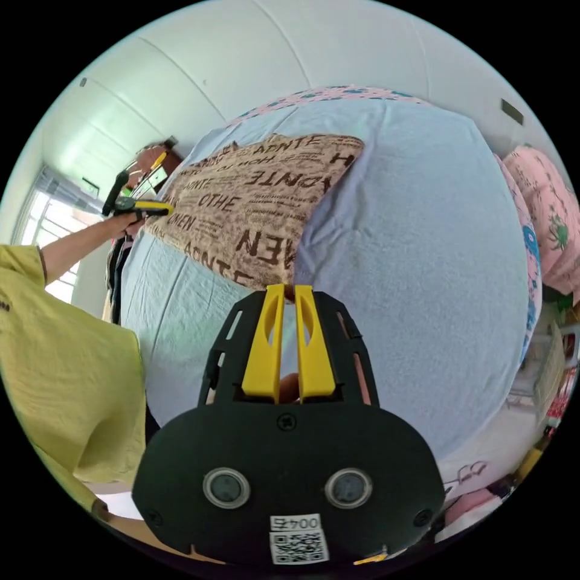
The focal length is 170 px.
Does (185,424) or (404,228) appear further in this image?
(404,228)

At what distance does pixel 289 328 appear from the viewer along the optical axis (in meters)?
0.189

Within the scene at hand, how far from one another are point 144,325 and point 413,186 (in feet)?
2.068

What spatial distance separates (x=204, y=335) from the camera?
9.57 inches

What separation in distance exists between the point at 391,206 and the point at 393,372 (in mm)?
196

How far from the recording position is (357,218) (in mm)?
191

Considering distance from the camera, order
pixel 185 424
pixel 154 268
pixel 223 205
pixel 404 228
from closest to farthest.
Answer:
pixel 185 424 → pixel 404 228 → pixel 223 205 → pixel 154 268

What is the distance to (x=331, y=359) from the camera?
70mm

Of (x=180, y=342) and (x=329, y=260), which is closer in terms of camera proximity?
(x=329, y=260)

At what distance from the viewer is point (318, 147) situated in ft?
0.715

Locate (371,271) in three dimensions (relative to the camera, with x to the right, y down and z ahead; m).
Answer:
(0.091, -0.026, 0.171)

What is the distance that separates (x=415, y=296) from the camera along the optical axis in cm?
14.7

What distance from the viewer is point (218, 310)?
0.791ft

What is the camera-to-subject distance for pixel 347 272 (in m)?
0.182

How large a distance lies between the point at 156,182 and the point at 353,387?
183.5 centimetres

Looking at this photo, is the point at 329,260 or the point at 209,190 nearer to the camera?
the point at 329,260

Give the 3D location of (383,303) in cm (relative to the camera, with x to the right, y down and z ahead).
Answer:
(9.8, 0.8, 15.9)

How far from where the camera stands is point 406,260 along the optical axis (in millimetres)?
158

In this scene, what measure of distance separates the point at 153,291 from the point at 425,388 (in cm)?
55.0

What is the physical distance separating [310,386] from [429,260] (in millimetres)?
187

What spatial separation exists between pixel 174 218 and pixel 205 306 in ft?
0.899

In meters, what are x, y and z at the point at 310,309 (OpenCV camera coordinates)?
(0.013, 0.008, 0.096)

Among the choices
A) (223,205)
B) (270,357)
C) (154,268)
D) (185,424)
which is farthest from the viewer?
(154,268)
